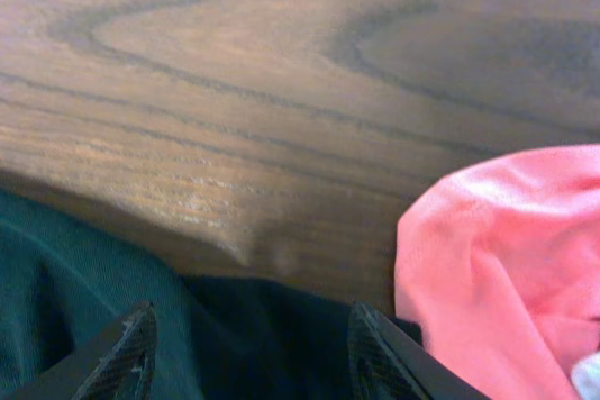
distance, fingertips to the dark cloth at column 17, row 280 - 10.6 cm
